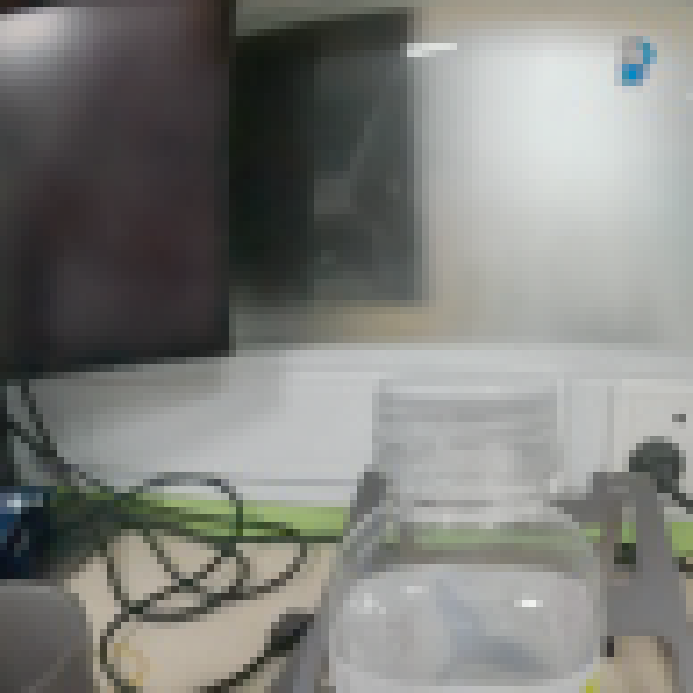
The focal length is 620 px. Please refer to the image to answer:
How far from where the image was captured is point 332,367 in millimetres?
436

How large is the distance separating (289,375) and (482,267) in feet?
0.51

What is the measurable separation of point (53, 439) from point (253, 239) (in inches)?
10.00

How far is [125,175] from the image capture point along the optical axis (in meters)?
0.39

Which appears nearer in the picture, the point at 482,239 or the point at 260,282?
the point at 482,239

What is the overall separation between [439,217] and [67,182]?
0.26 meters

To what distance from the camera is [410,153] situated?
42.5 centimetres

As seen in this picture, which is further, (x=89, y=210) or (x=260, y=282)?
(x=260, y=282)

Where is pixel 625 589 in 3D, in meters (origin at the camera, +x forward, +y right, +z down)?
(0.271, 0.137, 0.119)

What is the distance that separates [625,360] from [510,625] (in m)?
0.33

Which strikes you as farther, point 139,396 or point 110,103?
point 139,396

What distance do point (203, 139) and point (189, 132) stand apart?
1.2 cm

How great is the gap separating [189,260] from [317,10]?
21.1 cm

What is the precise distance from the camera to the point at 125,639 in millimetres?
342

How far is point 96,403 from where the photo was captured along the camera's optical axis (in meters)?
0.50

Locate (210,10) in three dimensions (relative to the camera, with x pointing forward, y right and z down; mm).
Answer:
(365, -99, -227)

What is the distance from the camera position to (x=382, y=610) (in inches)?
3.66

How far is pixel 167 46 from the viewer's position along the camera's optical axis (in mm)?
371

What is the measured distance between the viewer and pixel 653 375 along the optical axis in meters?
0.37

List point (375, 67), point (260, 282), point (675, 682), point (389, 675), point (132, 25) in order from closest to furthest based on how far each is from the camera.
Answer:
point (389, 675)
point (675, 682)
point (132, 25)
point (375, 67)
point (260, 282)

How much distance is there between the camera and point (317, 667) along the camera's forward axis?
276 millimetres

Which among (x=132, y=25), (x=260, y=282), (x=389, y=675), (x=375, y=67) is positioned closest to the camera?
(x=389, y=675)

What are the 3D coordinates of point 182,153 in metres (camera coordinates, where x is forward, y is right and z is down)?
(0.384, -0.109, -0.127)
